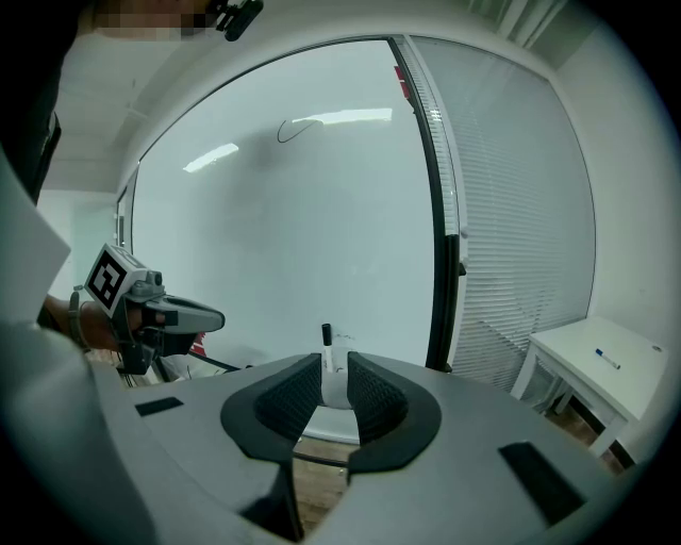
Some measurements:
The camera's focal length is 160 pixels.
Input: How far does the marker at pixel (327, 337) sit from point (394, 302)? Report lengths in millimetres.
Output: 138 millimetres
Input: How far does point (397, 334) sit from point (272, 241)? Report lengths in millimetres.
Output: 289 millimetres
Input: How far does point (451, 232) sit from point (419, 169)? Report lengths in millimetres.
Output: 119 millimetres
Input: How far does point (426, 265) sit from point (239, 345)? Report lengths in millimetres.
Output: 446 millimetres
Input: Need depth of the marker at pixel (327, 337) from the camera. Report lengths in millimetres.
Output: 287 millimetres
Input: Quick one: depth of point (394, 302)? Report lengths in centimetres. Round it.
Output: 27 centimetres
